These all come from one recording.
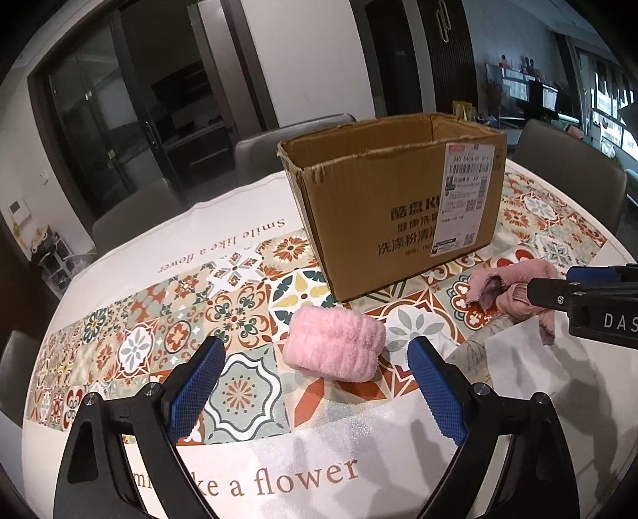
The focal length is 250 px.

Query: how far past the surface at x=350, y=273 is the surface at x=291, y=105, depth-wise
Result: By about 89.3cm.
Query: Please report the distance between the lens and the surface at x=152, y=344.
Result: Roughly 28.1cm.
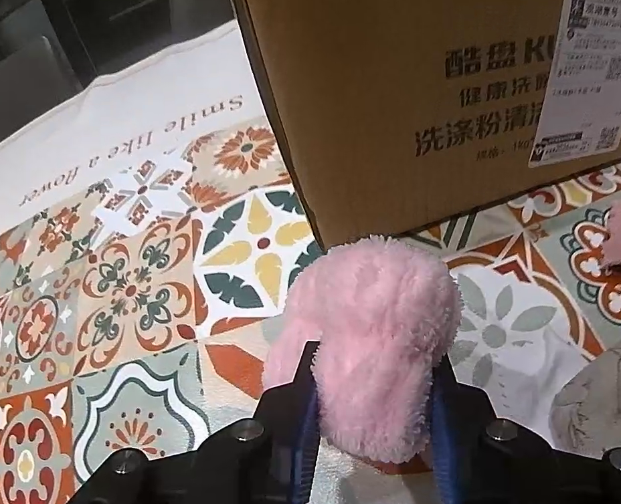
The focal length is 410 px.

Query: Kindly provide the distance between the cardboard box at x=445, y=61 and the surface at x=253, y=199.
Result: approx 15.5cm
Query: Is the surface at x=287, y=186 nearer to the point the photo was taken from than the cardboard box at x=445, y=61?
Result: no
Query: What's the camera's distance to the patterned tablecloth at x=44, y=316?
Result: The patterned tablecloth at x=44, y=316 sits about 24.8cm away.
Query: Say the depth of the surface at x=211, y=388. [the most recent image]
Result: 18.6cm, roughly.
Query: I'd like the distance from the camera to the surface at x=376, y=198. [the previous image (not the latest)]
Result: Looks like 18.8cm.
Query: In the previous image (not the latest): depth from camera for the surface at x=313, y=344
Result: It's about 17.5cm away.
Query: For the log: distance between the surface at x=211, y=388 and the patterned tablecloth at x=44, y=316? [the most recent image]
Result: Roughly 15.8cm in a straight line.
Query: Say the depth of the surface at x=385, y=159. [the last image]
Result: It's roughly 16.8cm from the lens.
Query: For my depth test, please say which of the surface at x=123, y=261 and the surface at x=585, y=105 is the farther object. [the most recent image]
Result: the surface at x=123, y=261
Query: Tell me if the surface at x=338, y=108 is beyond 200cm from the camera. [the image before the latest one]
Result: no
